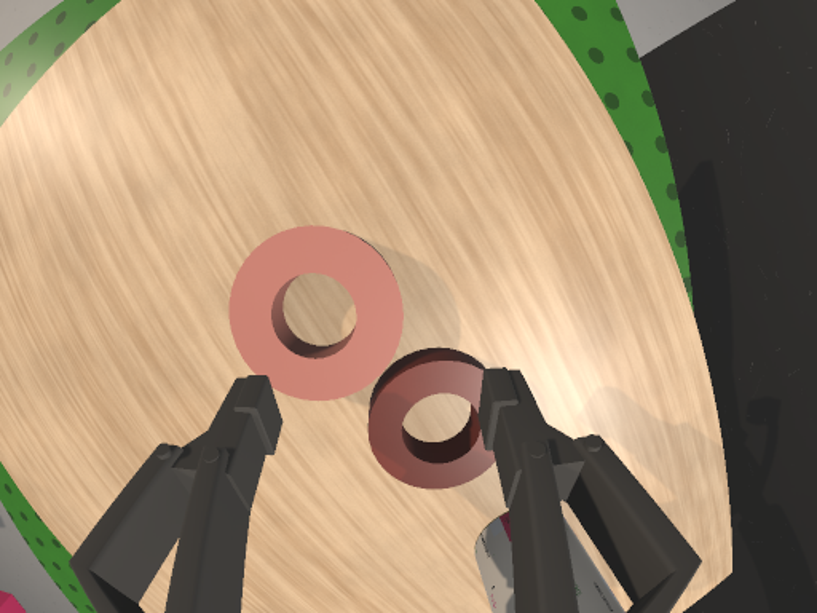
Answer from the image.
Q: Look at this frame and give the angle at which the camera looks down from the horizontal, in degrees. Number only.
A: 80
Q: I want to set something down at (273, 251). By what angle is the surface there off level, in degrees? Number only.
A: 0
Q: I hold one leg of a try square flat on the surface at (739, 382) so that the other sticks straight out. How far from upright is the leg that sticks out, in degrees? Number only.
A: 90
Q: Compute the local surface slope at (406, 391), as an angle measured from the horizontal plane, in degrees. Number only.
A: 0
